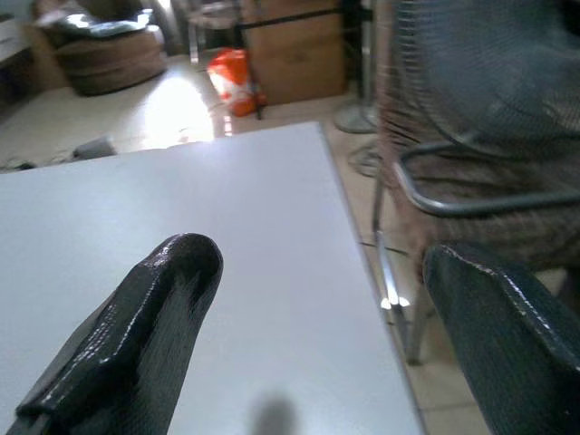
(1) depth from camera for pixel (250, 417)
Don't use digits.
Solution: fifteen centimetres
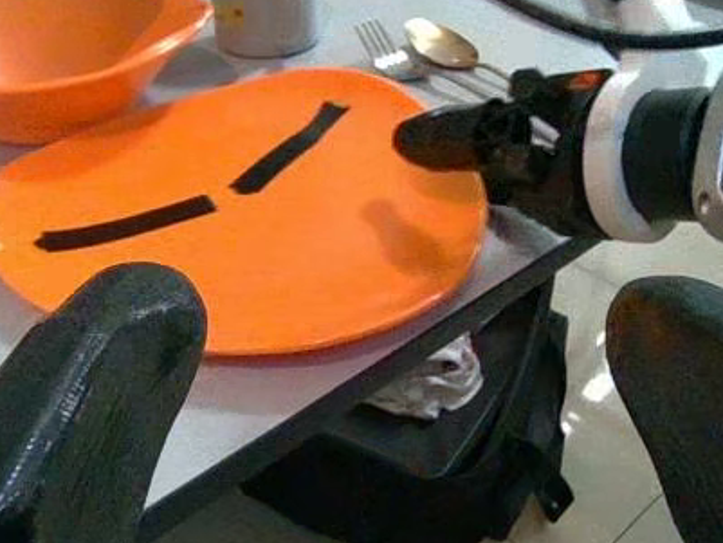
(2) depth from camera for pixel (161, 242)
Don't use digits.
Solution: thirty-two centimetres
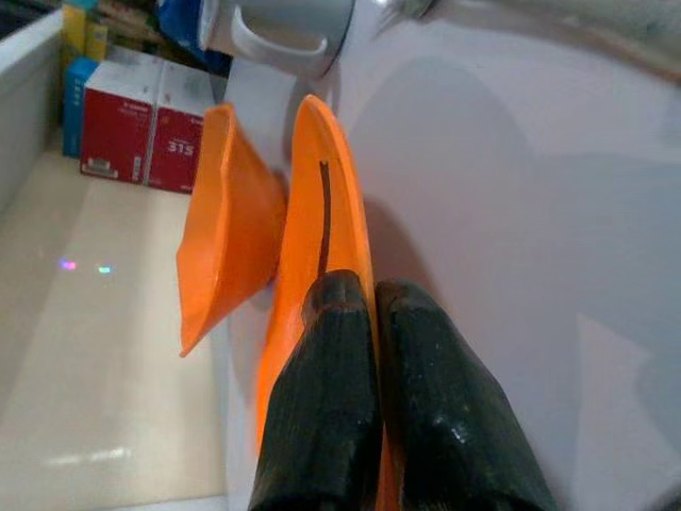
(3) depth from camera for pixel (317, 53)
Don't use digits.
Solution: twenty-six centimetres
